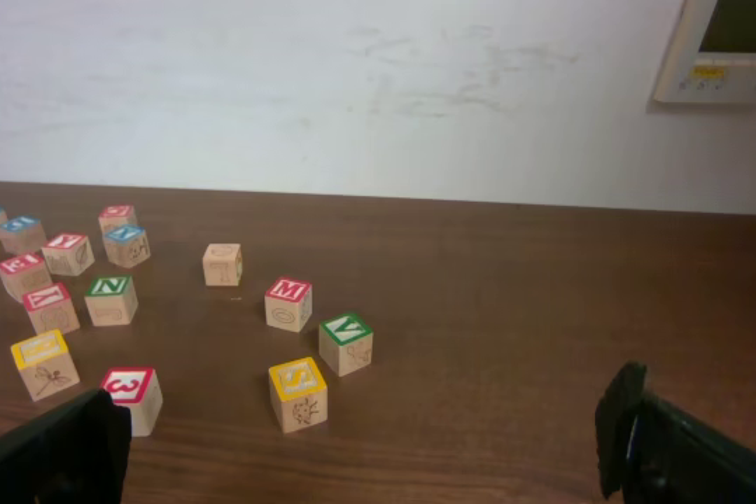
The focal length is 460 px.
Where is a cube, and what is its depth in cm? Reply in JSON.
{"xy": [129, 384], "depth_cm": 28.3}
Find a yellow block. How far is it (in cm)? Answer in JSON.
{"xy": [42, 347], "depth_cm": 30.9}
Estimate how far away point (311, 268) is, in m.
0.461
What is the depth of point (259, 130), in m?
0.587
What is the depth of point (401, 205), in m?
0.601
